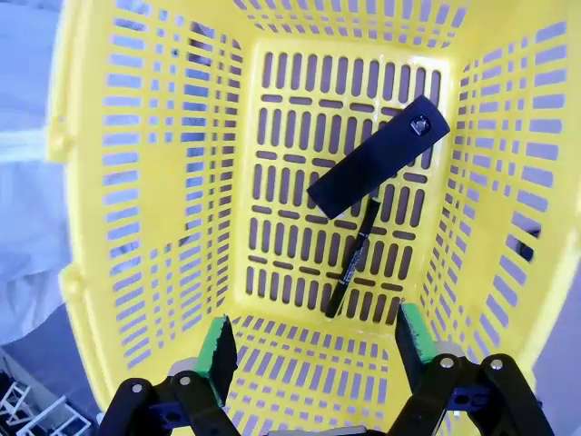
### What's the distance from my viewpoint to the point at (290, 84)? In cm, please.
28.1

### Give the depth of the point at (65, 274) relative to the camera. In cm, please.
16.0

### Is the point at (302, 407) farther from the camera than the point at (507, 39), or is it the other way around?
point at (302, 407)

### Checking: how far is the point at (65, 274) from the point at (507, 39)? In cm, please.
29.8

